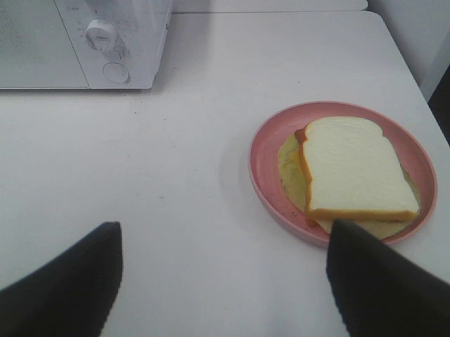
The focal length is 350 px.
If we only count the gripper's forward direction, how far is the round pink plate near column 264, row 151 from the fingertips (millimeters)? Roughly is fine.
The round pink plate near column 264, row 151: 311 millimetres.

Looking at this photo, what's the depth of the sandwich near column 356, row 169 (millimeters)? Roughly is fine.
About 370 millimetres.

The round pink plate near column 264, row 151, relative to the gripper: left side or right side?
Easy: right.

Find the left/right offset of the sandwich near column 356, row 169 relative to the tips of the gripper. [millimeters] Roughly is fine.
Should be 143 millimetres to the right.

